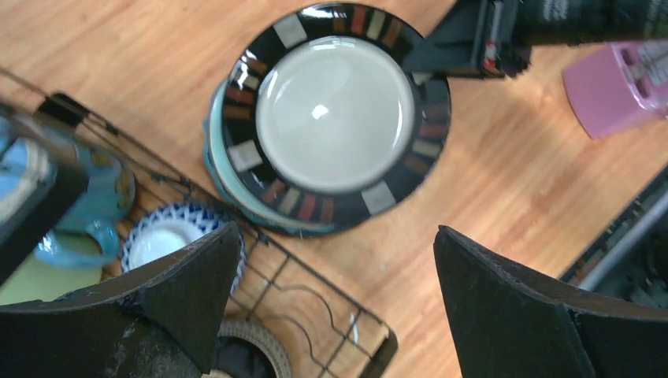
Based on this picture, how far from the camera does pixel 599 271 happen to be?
1.214 ft

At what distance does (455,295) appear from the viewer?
0.123 metres

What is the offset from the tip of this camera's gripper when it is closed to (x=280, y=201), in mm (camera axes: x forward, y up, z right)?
(180, 8, -56)

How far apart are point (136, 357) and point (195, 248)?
0.041 metres

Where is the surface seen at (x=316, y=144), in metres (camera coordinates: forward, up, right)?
(0.346, 0.048, -0.024)

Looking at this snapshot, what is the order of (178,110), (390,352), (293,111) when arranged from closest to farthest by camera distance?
(390,352) < (293,111) < (178,110)

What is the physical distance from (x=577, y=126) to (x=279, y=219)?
14.43 inches

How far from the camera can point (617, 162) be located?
1.302 ft

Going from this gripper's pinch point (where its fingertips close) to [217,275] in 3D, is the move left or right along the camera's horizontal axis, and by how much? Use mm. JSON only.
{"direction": "left", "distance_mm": 42}

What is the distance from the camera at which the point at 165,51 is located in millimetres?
412

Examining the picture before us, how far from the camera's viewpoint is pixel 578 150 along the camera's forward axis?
39.8cm

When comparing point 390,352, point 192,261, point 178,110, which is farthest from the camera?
point 178,110

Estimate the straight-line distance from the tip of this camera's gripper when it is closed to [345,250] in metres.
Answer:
0.226

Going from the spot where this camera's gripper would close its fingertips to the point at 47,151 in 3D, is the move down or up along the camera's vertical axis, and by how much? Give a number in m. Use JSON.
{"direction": "up", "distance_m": 0.034}

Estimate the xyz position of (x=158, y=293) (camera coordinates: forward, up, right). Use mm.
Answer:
(81, -24, -44)

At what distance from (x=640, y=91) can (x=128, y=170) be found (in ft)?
1.739

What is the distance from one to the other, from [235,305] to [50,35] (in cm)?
40.2

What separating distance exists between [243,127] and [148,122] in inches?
5.37

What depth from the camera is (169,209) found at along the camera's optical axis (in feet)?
1.034

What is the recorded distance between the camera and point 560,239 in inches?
14.90

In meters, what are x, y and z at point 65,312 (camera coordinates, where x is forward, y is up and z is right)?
(0.055, -0.020, -0.045)

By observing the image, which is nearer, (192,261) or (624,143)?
(192,261)

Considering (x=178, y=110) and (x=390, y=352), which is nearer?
(x=390, y=352)

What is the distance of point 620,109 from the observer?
0.357 m

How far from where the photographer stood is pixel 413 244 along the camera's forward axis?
1.228ft

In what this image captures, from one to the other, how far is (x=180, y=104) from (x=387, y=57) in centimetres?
24.4
